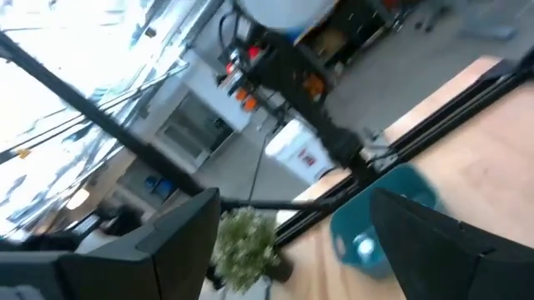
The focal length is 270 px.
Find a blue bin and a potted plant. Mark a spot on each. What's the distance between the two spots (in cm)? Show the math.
Blue bin: at (349, 215), depth: about 56.5 cm
Potted plant: at (247, 258), depth: about 59.3 cm
Offset in the image plane: about 23.9 cm
Depth offset = 59.3 - 56.5 = 2.8 cm
Total distance = sqrt(offset in the image plane^2 + depth offset^2) = sqrt(23.9^2 + 2.8^2) = 24.1 cm
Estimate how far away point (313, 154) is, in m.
2.439
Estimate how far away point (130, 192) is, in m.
5.073
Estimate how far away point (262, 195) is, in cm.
332.2
